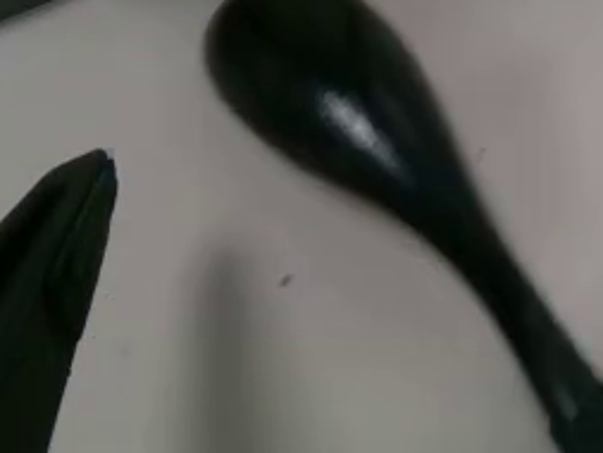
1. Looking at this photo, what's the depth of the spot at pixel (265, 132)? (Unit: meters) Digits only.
0.167
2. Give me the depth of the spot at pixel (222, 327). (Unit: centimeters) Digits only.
16.9
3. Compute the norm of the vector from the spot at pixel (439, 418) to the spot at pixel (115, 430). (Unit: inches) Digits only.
2.7
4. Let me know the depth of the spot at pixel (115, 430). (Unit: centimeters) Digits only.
16.3
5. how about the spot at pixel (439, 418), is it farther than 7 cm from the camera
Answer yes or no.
yes
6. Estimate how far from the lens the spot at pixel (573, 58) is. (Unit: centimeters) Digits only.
19.0
